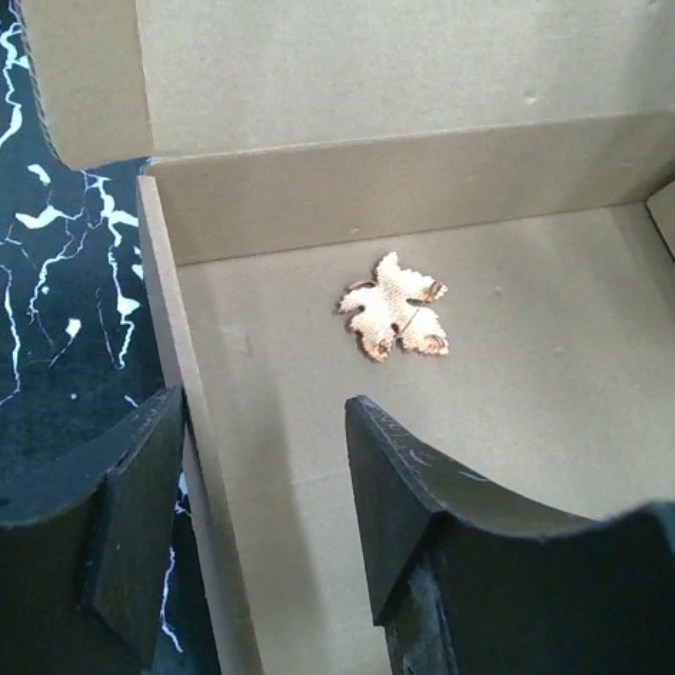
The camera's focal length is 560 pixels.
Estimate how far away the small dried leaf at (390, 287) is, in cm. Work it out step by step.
Actual size: about 3.6 cm
Edge pixels: (388, 255), (396, 342)
Size in the image = sqrt((396 - 388)^2 + (342 - 255)^2) = 87 px
Depth = focal length * actual size / size in the image = 560 * 3.6 / 87 = 23.2 cm
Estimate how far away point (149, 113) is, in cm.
15.1
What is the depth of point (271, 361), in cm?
21.0
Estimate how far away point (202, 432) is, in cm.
13.0
